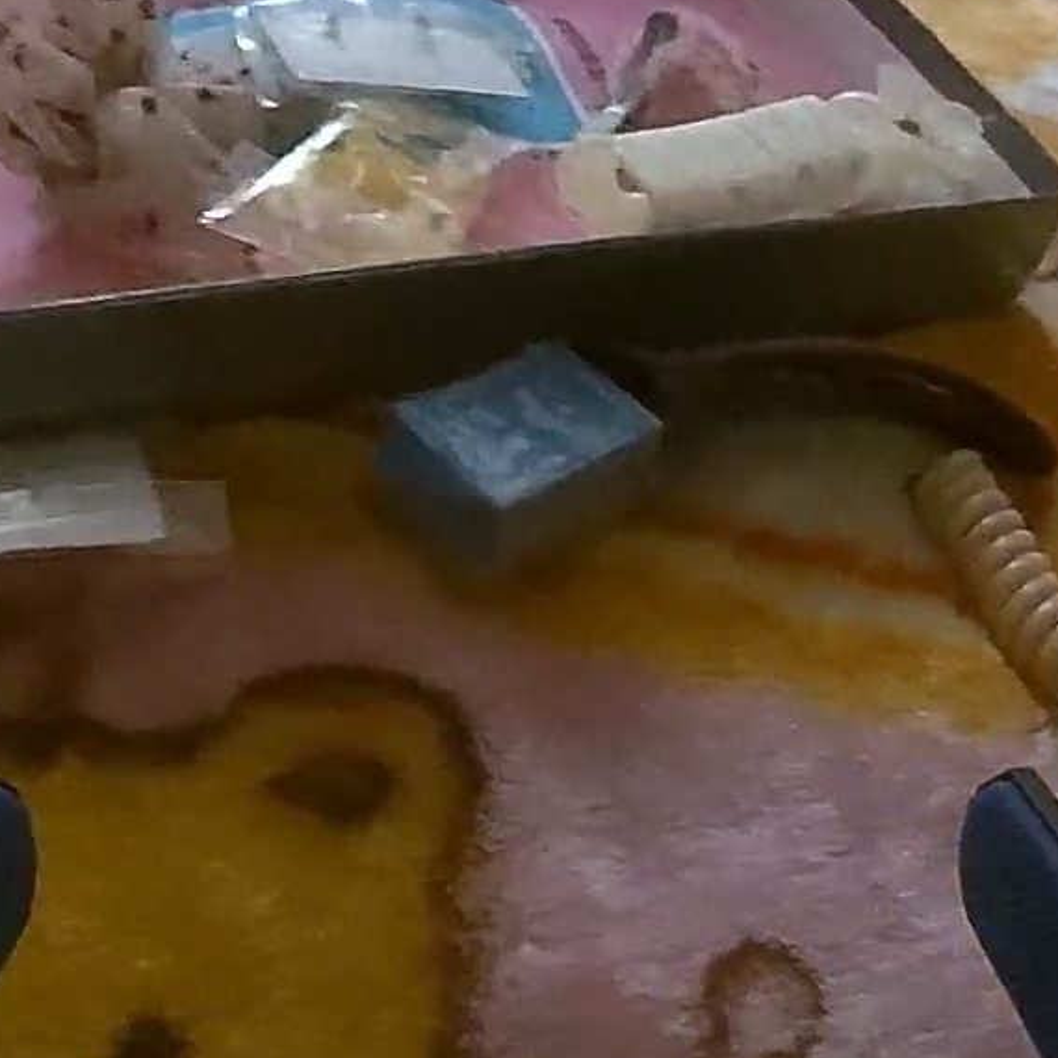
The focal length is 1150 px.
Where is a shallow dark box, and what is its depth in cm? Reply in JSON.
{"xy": [420, 335], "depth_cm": 21.2}
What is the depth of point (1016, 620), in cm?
20.2
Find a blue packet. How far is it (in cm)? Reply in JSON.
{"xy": [383, 47], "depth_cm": 27.3}
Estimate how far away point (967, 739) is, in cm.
19.1
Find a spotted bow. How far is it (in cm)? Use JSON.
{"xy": [58, 56], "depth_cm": 22.8}
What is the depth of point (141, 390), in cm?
20.0
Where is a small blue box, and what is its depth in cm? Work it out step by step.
Position in the image: (516, 464)
Edges: (390, 512), (645, 404)
Apparent size = sqrt((645 - 390)^2 + (512 - 404)^2) = 277 px
True size ≈ 4.9 cm
Distance from the camera = focal length * true size / apparent size = 1150 * 4.9 / 277 = 20.3 cm
